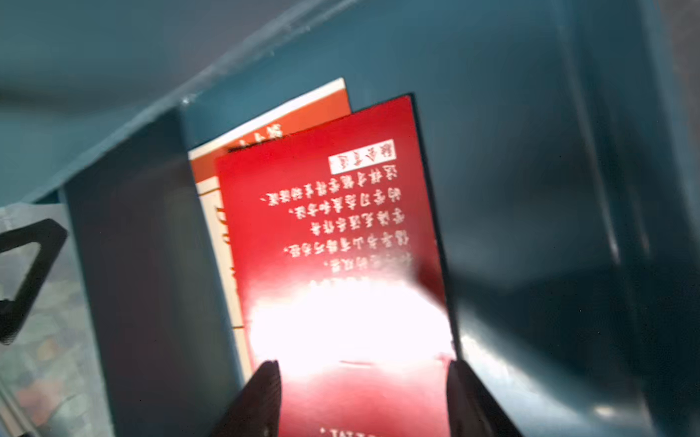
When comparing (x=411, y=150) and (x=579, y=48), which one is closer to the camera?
(x=579, y=48)

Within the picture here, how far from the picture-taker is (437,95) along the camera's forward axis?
4.41 inches

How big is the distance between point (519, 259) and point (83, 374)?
1.216 feet

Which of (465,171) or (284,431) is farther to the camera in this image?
(284,431)

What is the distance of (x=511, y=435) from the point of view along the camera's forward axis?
0.071 meters

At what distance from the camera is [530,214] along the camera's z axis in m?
0.107

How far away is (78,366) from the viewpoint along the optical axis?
31.1 centimetres

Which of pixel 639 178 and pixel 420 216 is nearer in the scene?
pixel 639 178

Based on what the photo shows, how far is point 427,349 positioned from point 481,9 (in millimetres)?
110

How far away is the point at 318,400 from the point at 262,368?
7.6cm

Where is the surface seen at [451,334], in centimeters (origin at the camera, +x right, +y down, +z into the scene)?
(3.6, 3.8, 12.3)

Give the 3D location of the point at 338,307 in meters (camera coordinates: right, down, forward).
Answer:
(-0.005, 0.034, 0.143)

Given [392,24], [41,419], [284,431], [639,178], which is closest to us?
[639,178]

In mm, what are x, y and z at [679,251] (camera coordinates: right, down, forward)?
(88, 8, 90)

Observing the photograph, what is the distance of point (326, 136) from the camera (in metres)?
0.134

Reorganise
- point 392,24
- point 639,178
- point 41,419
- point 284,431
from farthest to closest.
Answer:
point 41,419 > point 284,431 > point 392,24 > point 639,178

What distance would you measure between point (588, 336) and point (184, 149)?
0.186m

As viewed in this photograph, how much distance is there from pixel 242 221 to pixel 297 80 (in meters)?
0.068

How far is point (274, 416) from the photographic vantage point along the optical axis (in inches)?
3.70

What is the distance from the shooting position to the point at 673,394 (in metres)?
0.095

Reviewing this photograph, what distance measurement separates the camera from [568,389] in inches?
4.25

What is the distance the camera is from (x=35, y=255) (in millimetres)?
210

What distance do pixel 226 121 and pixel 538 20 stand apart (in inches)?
5.21
